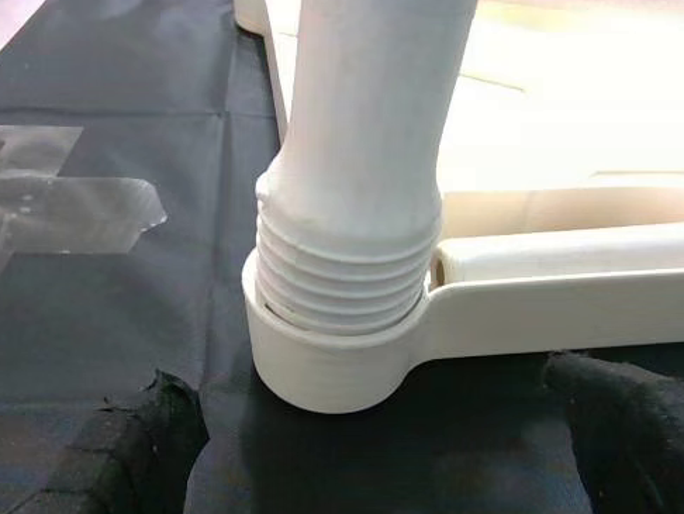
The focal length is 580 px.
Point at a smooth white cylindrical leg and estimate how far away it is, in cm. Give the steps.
Location: (348, 197)
Edges: (284, 141), (434, 166)
Apparent size = √((434 - 284)² + (166 - 141)²) = 152 px
Real size ≈ 3.7 cm
Distance = focal length · real size / apparent size = 580 · 3.7 / 152 = 14.1 cm
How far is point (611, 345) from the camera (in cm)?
19.5
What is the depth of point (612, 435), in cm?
8.5
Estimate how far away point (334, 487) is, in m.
0.179
